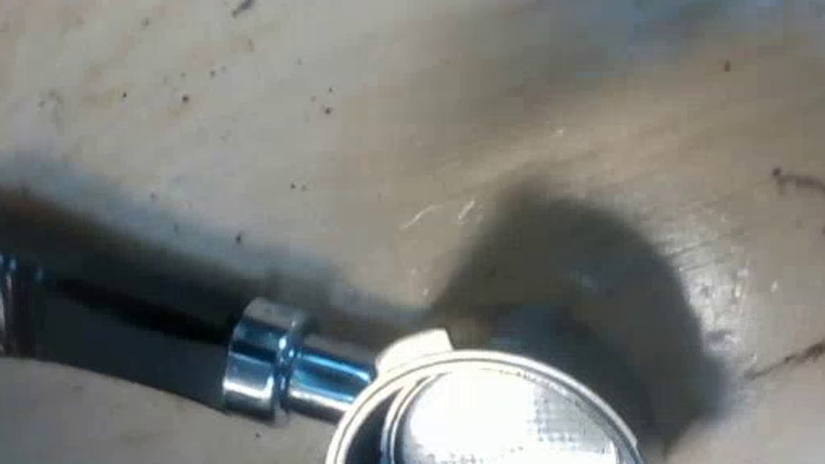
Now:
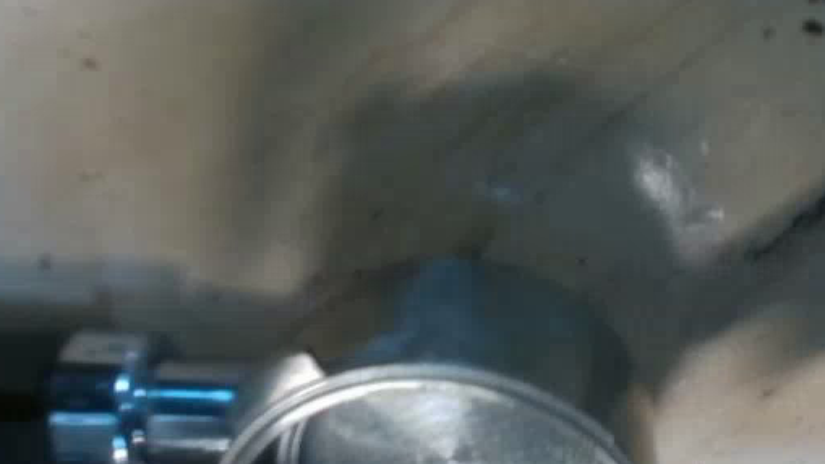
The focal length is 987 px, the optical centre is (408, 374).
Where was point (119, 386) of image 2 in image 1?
[280, 343]
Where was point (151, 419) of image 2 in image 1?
[294, 373]
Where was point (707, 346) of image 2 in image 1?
[702, 431]
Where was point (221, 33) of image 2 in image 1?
[427, 119]
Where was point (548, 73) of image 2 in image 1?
[644, 210]
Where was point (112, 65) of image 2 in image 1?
[342, 118]
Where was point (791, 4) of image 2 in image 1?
[819, 212]
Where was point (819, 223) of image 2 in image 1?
[802, 364]
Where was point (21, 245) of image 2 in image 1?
[227, 220]
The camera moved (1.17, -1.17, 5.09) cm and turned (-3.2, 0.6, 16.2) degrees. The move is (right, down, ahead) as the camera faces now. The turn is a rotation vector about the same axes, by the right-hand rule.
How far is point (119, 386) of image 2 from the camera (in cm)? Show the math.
Same point in image 1: (280, 343)
Lens distortion: small
Corrected for the turn = (280, 343) rotated by (3.2, -0.6, -16.2) degrees = (258, 327)
Disparity in x = 258 - 119 = 139 px
Pixels from centre = 258 - 408 = -150 px
Depth = (focal length * move right - pixels from centre * move ahead) / disparity = (987 * 1.17 - (-150) * 5.09) / 139 = (1154.79 - (-763.5)) / 139 = 1918.29 / 139 = 13.8 cm
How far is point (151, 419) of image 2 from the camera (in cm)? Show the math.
Same point in image 1: (294, 373)
Lens distortion: small
Corrected for the turn = (294, 373) rotated by (3.2, -0.6, -16.2) degrees = (280, 352)
Disparity in x = 280 - 151 = 129 px
Pixels from centre = 280 - 408 = -128 px
Depth = (focal length * move right - pixels from centre * move ahead) / disparity = (987 * 1.17 - (-128) * 5.09) / 129 = (1154.79 - (-651.52)) / 129 = 1806.31 / 129 = 14.0 cm
